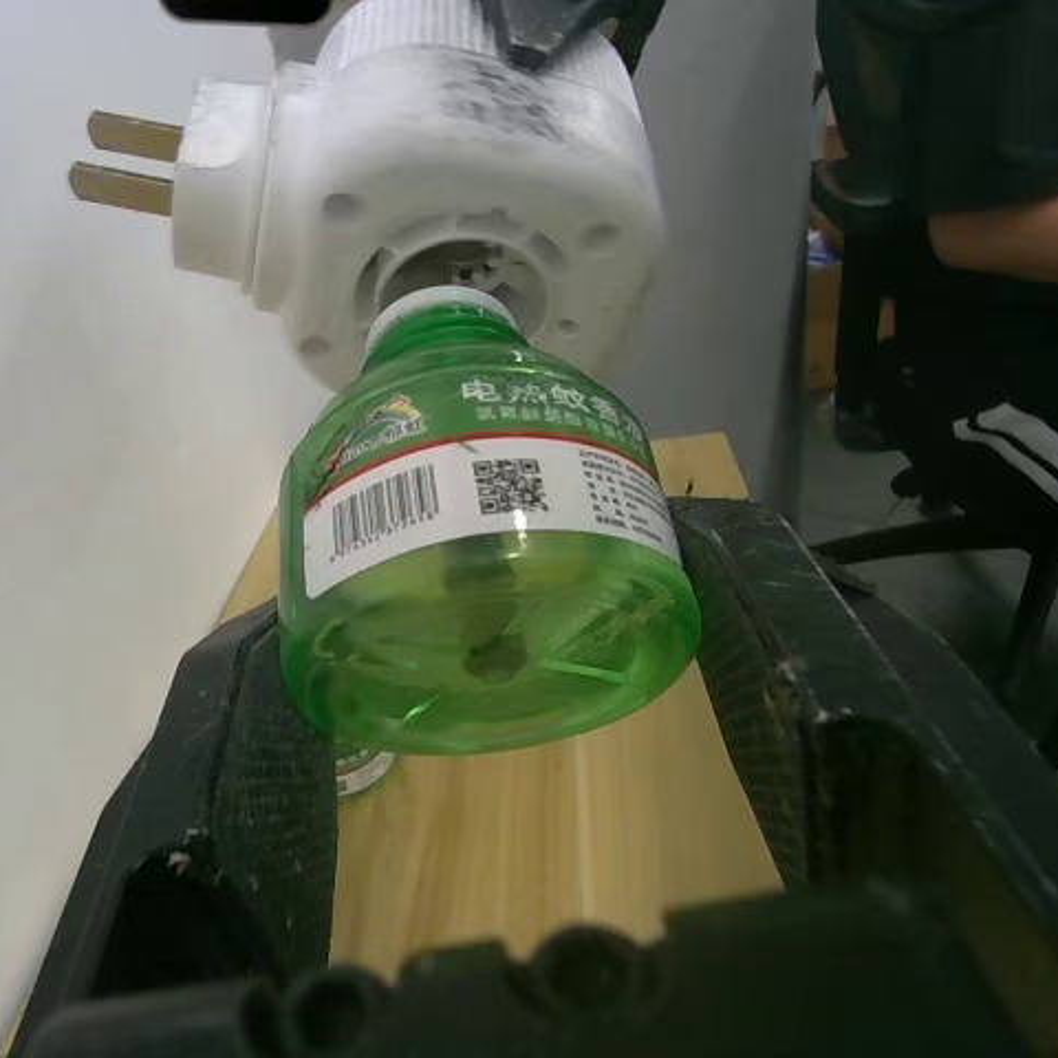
In the robot's view, is the bottle at [488, 594] narrower than 2 cm? Answer yes or no.
No.

To reach the white cap at [437, 296], which vertical direction in the picture must the bottle at [488, 594] travel?
Up.

